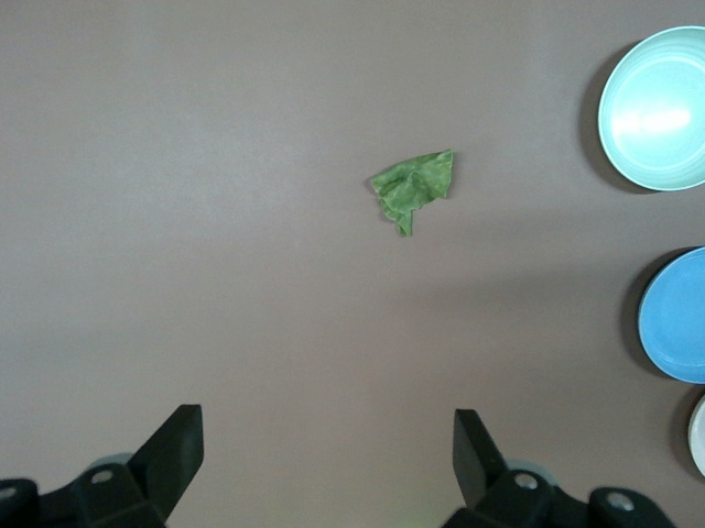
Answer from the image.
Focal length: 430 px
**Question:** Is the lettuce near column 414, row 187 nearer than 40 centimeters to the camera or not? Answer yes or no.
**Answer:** no

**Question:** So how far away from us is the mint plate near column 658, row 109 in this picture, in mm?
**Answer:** 560 millimeters

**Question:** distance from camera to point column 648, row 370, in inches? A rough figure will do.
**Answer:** 25 inches

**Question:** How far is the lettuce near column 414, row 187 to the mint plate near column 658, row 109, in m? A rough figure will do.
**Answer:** 0.34 meters

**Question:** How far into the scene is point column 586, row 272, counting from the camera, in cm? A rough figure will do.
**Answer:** 61 centimeters

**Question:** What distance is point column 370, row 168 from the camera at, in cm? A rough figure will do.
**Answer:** 59 centimeters

